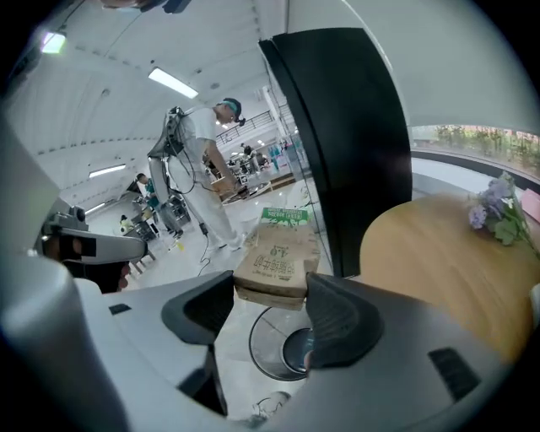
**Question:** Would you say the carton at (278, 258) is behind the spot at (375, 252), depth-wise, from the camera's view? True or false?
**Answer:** False

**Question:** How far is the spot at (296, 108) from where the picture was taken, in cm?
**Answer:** 29.9 centimetres

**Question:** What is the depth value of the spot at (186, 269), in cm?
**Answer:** 122.4 centimetres

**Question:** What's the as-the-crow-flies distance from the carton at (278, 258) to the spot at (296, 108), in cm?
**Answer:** 39.4 centimetres

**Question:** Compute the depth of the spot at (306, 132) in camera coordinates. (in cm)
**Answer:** 32.3 centimetres

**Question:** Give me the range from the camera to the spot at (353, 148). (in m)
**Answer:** 0.320 metres

